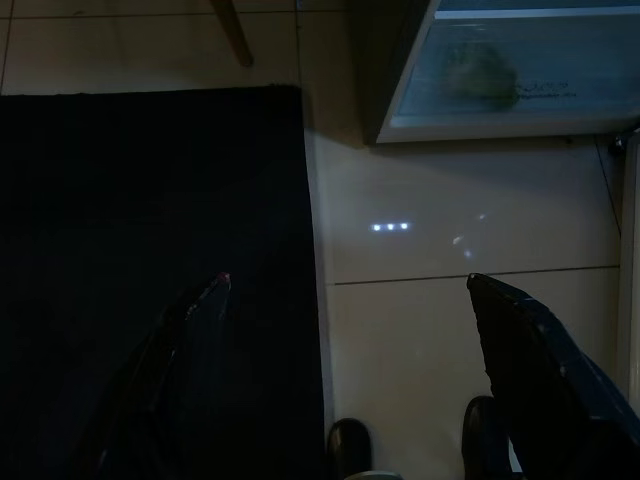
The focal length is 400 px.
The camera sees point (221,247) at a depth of 68.1 centimetres.
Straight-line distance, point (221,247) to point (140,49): 46.7 centimetres.
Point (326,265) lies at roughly 68.5 centimetres from the camera.
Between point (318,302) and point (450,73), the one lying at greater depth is point (318,302).
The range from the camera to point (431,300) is 67.8 centimetres.
